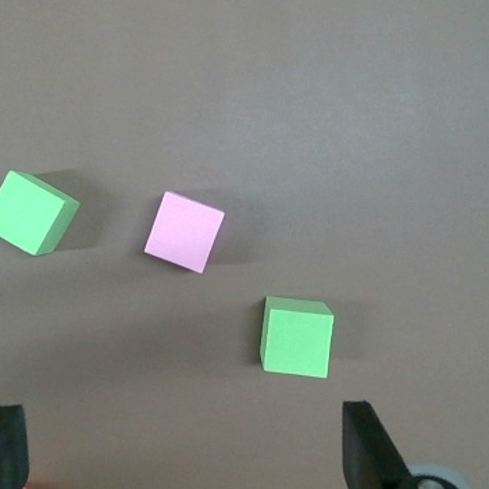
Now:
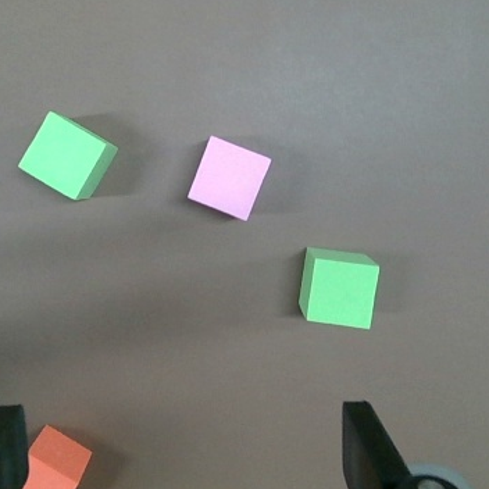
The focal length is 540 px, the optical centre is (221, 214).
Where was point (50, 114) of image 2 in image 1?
[11, 173]
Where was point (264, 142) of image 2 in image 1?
[221, 195]
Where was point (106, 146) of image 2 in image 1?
[65, 202]
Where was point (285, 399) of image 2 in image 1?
[249, 449]
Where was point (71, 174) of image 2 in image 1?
[31, 230]
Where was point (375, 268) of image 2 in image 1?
[330, 317]
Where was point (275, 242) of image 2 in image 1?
[235, 292]
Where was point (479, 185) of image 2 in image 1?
[432, 233]
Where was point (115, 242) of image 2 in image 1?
[78, 294]
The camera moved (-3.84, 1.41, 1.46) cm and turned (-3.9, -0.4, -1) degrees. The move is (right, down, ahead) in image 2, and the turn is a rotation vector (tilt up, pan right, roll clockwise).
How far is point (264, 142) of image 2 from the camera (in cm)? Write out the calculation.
In image 1: (221, 195)
Lens distortion: small
Without the rotation = (221, 195) rotated by (3.9, 0.4, 1) degrees = (225, 158)
Disparity in x = 225 − 264 = -39 px
Pixels from centre = 225 − 221 = 4 px
Depth = (focal length × move right − pixels from centre × move ahead) ÷ disparity = (540 × (-3.84) − 4 × 1.46) ÷ (-39) = (-2073.6 − 5.84) ÷ (-39) = -2079.44 ÷ (-39) = 53.3 cm
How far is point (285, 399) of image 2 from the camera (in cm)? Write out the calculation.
In image 1: (249, 449)
Lens distortion: small
Without the rotation = (249, 449) rotated by (3.9, 0.4, 1) degrees = (248, 407)
Disparity in x = 248 − 285 = -37 px
Pixels from centre = 248 − 221 = 27 px
Depth = (focal length × move right − pixels from centre × move ahead) ÷ disparity = (540 × (-3.84) − 27 × 1.46) ÷ (-37) = (-2073.6 − 39.42) ÷ (-37) = -2113.02 ÷ (-37) = 57.1 cm
